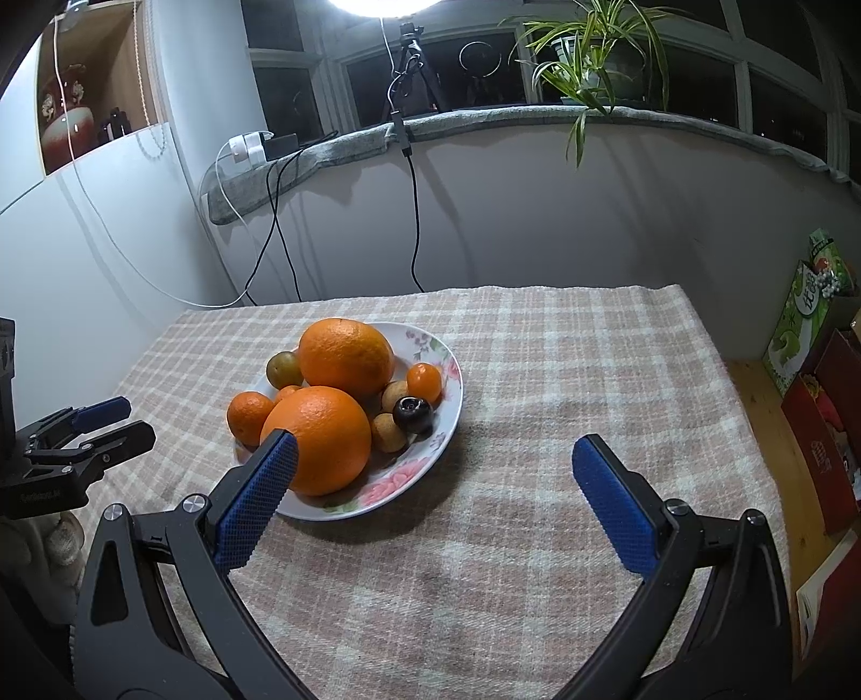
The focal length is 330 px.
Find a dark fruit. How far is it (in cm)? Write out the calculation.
Pixel: (414, 414)
Opposite edges: (392, 412), (433, 417)
Apparent span = √((433 − 392)² + (417 − 412)²) = 41 px
True span ≈ 2.5 cm
Depth = focal length × true span ÷ apparent span = 330 × 2.5 ÷ 41 = 20.1 cm
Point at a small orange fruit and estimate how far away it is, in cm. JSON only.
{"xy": [249, 409], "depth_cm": 19.9}
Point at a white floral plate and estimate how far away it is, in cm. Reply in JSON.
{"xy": [387, 475], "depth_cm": 18.6}
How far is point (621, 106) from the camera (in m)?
0.309
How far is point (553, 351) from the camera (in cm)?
26.7
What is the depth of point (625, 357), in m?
0.243
